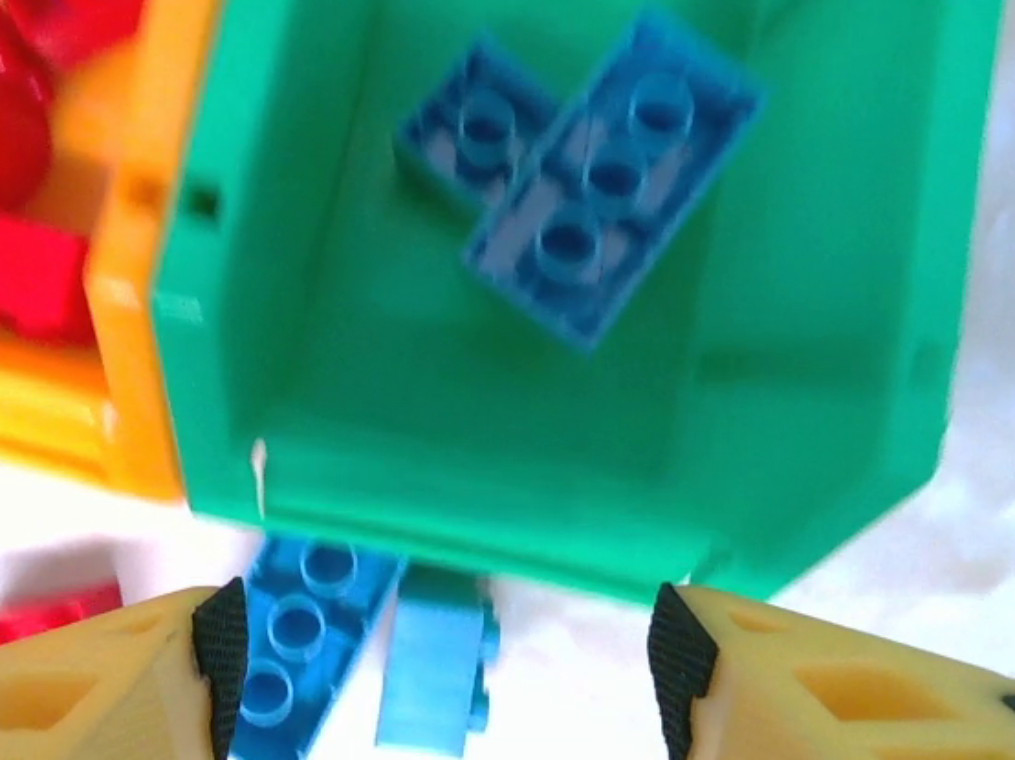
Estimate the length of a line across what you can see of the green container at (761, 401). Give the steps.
Real size ≈ 12.4 cm
Opposite edges: (187, 159), (965, 271)
Size in the image = √((965 − 187)² + (271 − 159)²) = 786 px
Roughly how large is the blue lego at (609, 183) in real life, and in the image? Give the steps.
Real size ≈ 6.5 cm
Opposite edges: (520, 309), (709, 45)
Size in the image = √((709 − 520)² + (309 − 45)²) = 325 px
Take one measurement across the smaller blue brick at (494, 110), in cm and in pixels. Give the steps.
Real size ≈ 3.4 cm
Opposite edges: (433, 184), (527, 71)
Size in the image = √((527 − 433)² + (184 − 71)²) = 147 px
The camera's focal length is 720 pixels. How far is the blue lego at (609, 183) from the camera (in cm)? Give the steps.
Depth = focal length × real size ÷ size in the image = 720 × 6.5 ÷ 325 = 14.4 cm
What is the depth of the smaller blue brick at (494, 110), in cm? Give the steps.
Depth = focal length × real size ÷ size in the image = 720 × 3.4 ÷ 147 = 16.7 cm
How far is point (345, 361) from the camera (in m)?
0.18
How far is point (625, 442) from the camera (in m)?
0.18
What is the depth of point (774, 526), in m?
0.14
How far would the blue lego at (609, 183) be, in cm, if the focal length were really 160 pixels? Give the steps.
Depth = focal length × real size ÷ size in the image = 160 × 6.5 ÷ 325 = 3.2 cm
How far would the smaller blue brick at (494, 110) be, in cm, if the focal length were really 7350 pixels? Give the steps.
Depth = focal length × real size ÷ size in the image = 7350 × 3.4 ÷ 147 = 170.0 cm
